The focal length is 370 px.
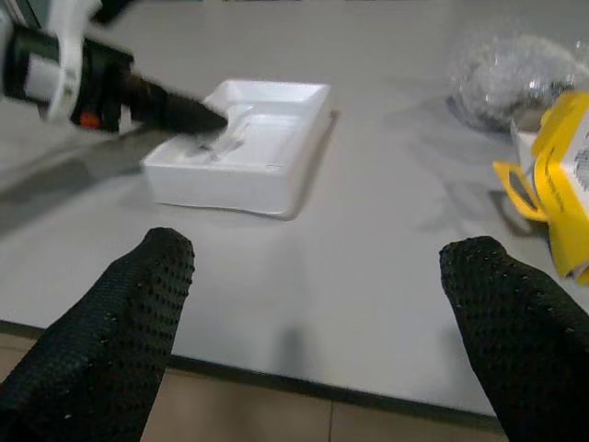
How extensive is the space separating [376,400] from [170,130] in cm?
22.9

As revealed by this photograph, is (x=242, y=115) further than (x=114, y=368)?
Yes

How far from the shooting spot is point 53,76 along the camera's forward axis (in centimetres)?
22.0

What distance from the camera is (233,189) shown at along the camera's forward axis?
9.53 inches

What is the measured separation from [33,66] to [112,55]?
0.157ft

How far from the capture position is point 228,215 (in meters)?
0.256

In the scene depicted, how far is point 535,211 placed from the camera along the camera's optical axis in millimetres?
217

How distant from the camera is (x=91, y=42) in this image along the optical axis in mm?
238

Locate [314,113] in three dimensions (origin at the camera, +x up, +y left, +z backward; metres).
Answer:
(0.079, -0.015, -0.293)

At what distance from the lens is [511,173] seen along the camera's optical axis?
23.7 cm

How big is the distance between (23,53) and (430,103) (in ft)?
1.052

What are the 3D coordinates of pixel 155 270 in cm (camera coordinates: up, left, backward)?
(-1.1, 2.9, -7.7)

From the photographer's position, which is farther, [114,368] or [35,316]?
[35,316]

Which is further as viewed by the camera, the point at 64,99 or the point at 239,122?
the point at 239,122

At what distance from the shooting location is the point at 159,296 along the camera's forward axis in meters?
0.078

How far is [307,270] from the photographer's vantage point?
0.218 m

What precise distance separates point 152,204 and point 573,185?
26.8cm

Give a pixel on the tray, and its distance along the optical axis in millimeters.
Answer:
[268, 138], 328 millimeters
